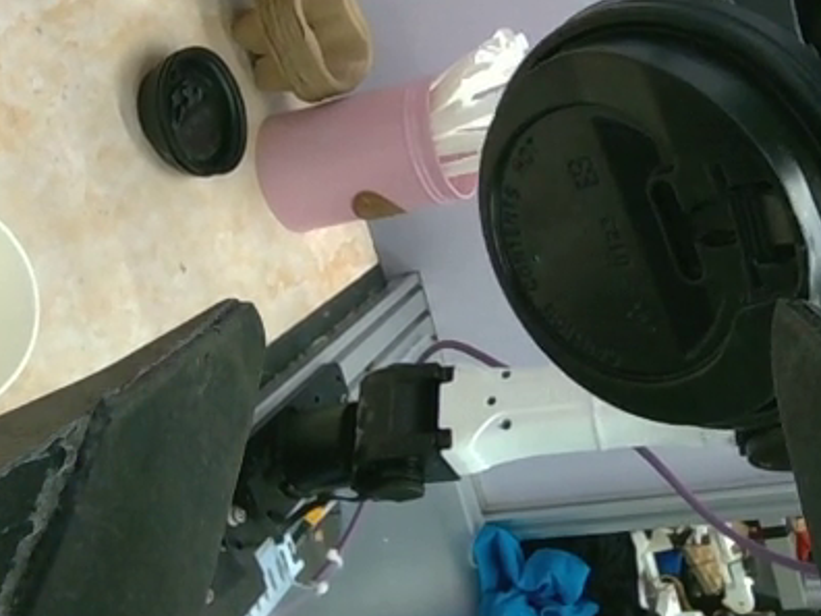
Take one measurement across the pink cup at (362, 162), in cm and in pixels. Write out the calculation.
Real size ≈ 10.1 cm
Edge pixels: (348, 95), (375, 217)
Apparent size = √((375 − 348)² + (217 − 95)²) = 125 px
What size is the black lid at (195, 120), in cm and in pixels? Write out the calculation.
Real size ≈ 8.8 cm
Edge pixels: (173, 54), (213, 174)
Apparent size = √((213 − 173)² + (174 − 54)²) = 126 px
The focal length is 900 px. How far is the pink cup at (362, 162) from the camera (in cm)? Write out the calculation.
Distance from the camera = focal length × real size / apparent size = 900 × 10.1 / 125 = 72.7 cm
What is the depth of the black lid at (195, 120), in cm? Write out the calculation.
Distance from the camera = focal length × real size / apparent size = 900 × 8.8 / 126 = 62.9 cm
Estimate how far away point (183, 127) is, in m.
0.627
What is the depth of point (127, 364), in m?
0.104
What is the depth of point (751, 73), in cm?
14.7
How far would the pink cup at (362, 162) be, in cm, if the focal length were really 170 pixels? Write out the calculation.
Distance from the camera = focal length × real size / apparent size = 170 × 10.1 / 125 = 13.7 cm
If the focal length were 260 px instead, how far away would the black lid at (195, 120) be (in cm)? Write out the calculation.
Distance from the camera = focal length × real size / apparent size = 260 × 8.8 / 126 = 18.2 cm
